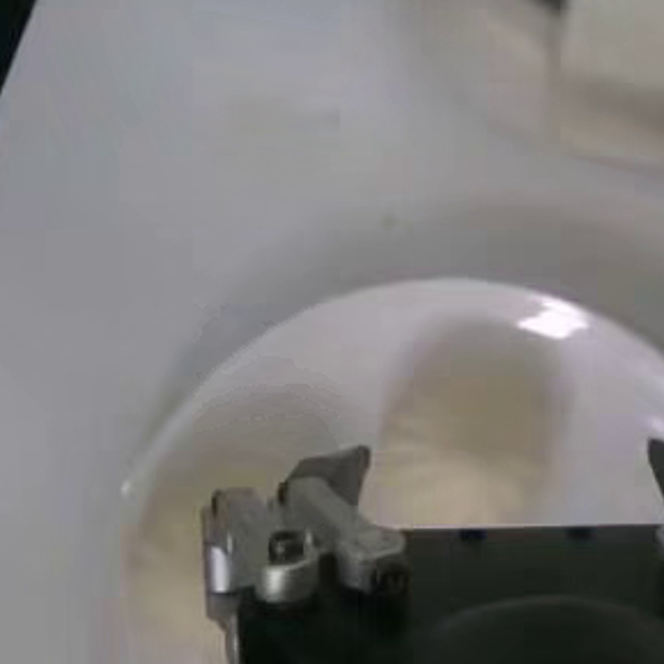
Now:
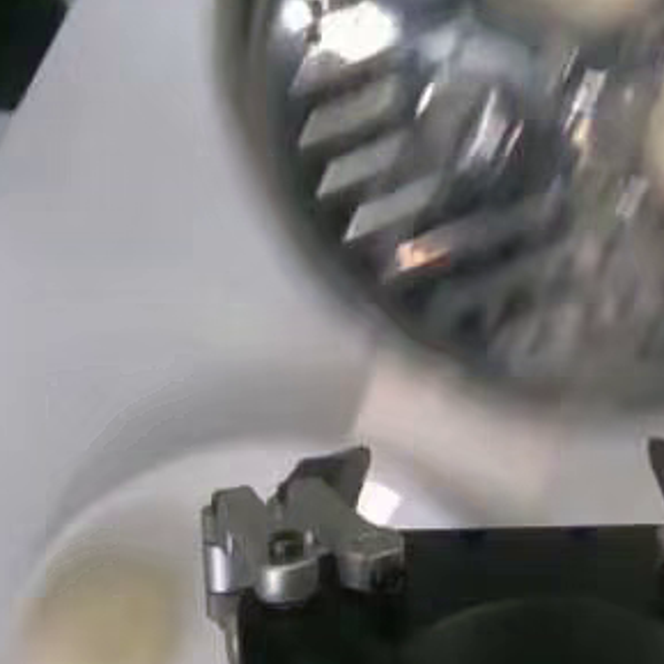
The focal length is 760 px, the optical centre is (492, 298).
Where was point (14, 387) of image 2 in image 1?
[86, 275]
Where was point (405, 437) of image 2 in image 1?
[644, 42]
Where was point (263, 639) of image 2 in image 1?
on the gripper
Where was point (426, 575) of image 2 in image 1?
on the gripper
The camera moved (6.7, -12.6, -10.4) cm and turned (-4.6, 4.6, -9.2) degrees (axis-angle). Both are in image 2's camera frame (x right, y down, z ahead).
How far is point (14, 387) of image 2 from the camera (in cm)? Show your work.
Same point in image 1: (86, 275)
Lens distortion: small
Without the rotation = (86, 275) rotated by (4.6, -4.6, 9.2) degrees = (14, 138)
Disparity in y = 138 − 387 = -249 px
Pixels from centre = 138 − 298 = -160 px
Depth = (focal length × move down − pixels from centre × move ahead) ÷ disparity = (760 × (-12.6) − (-160) × (-10.4)) ÷ (-249) = (-9576 − 1664) ÷ (-249) = -11240 ÷ (-249) = 45.1 cm
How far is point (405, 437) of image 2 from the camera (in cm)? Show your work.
Same point in image 1: (644, 42)
Lens distortion: small
Without the rotation = (644, 42) rotated by (4.6, -4.6, 9.2) degrees = (629, 0)
Disparity in y = 0 − 437 = -437 px
Pixels from centre = 0 − 298 = -298 px
Depth = (focal length × move down − pixels from centre × move ahead) ÷ disparity = (760 × (-12.6) − (-298) × (-10.4)) ÷ (-437) = (-9576 − 3099.2) ÷ (-437) = -12675.2 ÷ (-437) = 29.0 cm
